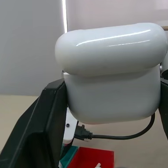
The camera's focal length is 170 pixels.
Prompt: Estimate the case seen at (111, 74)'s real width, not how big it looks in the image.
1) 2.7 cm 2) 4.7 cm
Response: 2

